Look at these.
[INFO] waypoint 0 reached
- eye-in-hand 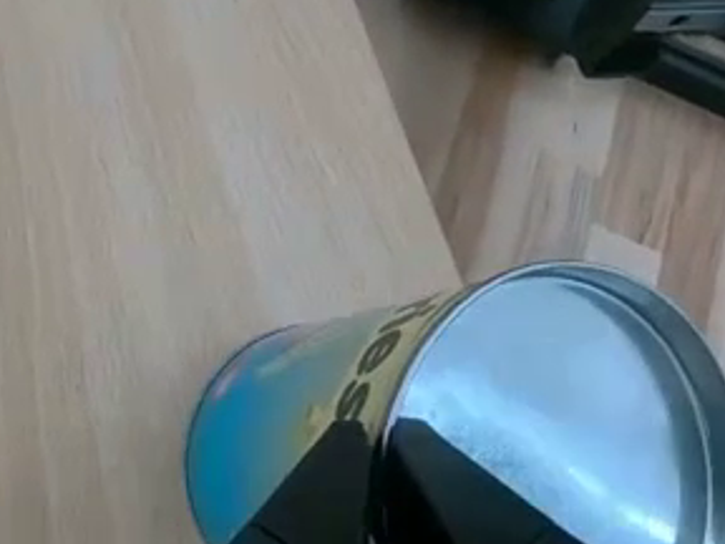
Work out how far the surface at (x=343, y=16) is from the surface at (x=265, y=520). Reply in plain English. The direct distance between the surface at (x=343, y=16) and the surface at (x=265, y=520) works out to 8.8 inches.
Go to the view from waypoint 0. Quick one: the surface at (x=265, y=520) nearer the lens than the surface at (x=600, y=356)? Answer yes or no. Yes
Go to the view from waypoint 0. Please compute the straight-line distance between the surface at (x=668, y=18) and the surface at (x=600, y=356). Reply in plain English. From the surface at (x=668, y=18) to the surface at (x=600, y=356) it is 6.2 inches.
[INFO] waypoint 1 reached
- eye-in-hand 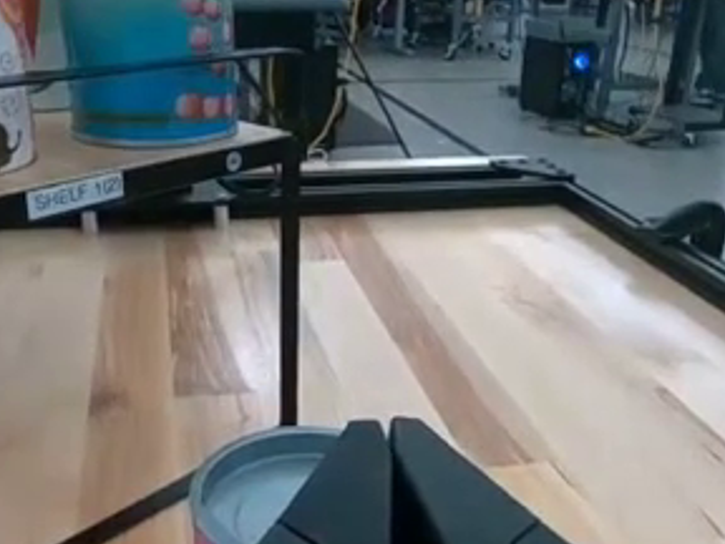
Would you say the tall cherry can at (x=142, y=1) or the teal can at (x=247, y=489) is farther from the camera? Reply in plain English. Comparing the teal can at (x=247, y=489) and the tall cherry can at (x=142, y=1), the more distant object is the tall cherry can.
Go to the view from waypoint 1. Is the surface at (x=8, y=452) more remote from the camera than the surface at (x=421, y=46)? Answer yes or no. No
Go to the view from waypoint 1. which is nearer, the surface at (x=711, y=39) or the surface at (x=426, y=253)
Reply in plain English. Of the two, the surface at (x=711, y=39) and the surface at (x=426, y=253), the one nearest the camera is the surface at (x=426, y=253).
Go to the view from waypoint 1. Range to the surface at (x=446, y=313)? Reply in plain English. The distance from the camera to the surface at (x=446, y=313) is 21.2 inches.
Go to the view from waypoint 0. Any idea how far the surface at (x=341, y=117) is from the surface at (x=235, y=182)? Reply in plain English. Going straight from the surface at (x=341, y=117) to the surface at (x=235, y=182) covers 1.6 inches.
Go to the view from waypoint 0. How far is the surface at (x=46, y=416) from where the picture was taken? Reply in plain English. By my estimate, the surface at (x=46, y=416) is 8.0 inches from the camera.
